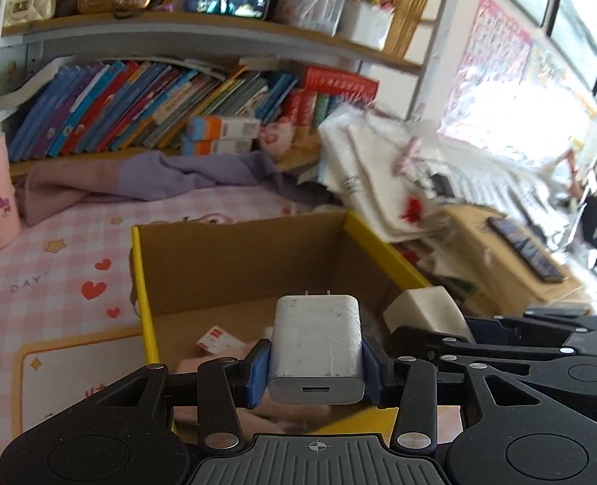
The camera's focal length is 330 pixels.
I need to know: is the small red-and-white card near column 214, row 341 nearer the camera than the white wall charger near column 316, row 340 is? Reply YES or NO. NO
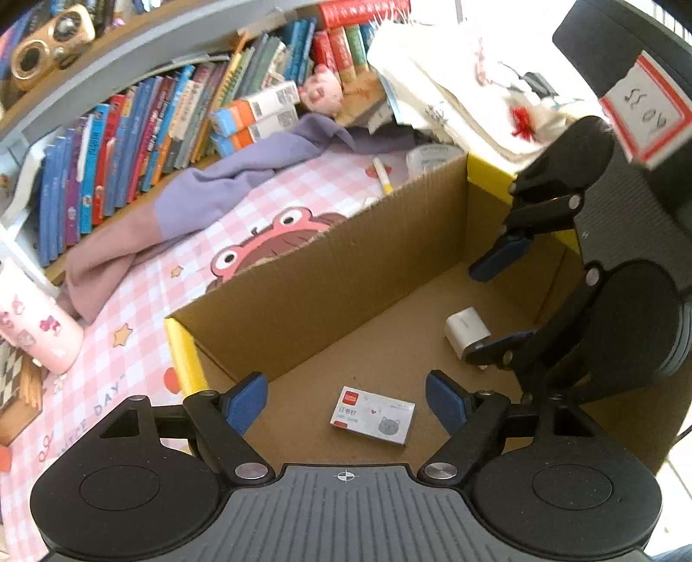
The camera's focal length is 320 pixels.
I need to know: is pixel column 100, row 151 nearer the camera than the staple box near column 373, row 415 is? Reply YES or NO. NO
